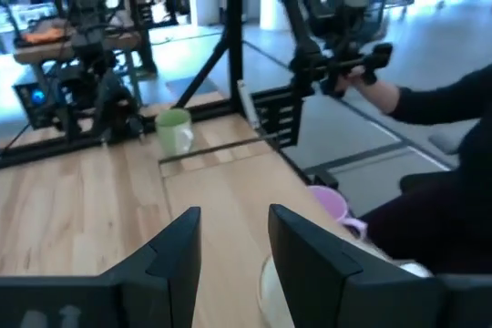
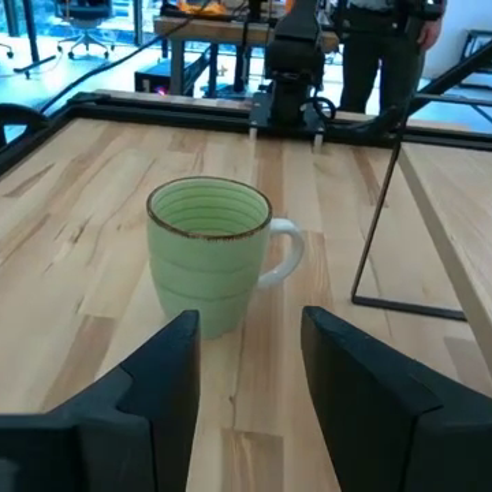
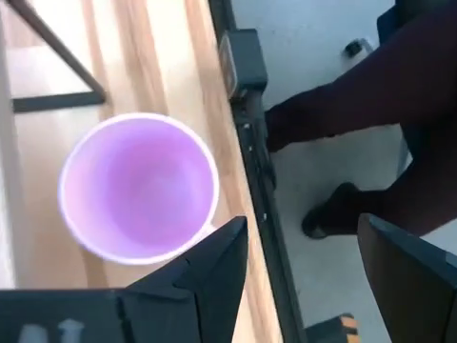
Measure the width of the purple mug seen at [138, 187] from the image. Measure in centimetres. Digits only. 8.6
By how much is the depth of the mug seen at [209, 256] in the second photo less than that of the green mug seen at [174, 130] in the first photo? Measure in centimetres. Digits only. 41.6
